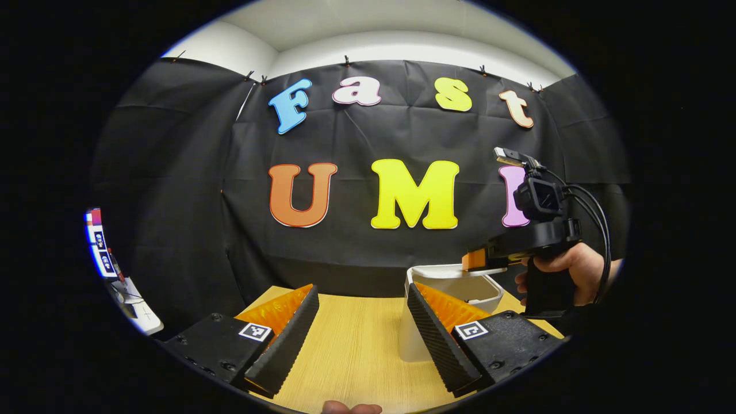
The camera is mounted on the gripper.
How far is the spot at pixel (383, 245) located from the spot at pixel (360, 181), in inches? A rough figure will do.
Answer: 11
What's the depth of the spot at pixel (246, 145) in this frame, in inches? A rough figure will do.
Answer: 25
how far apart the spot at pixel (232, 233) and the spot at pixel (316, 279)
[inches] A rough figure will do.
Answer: 17
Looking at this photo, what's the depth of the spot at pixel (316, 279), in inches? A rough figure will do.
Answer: 27
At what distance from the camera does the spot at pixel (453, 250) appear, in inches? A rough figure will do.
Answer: 26
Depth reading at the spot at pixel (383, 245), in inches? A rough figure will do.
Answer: 26
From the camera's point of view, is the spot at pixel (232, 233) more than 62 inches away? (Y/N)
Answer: N
